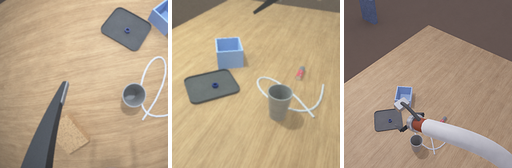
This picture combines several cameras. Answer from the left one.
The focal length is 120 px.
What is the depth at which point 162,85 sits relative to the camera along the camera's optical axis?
362 mm

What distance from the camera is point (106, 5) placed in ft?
1.40

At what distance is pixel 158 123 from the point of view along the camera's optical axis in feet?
1.20

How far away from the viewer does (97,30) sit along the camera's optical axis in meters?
0.43

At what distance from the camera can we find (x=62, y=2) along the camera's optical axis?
472 mm

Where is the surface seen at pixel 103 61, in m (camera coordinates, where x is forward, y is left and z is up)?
(0.418, -0.066, 0.080)

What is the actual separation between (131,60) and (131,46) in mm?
53

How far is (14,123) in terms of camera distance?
1.627ft

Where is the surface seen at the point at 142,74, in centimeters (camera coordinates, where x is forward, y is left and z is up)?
(38.6, -20.4, 3.4)

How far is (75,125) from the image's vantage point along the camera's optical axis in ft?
1.28

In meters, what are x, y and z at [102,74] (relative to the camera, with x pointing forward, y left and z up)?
(0.417, -0.065, 0.034)

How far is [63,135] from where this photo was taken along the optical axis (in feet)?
1.30

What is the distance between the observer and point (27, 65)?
48.8cm
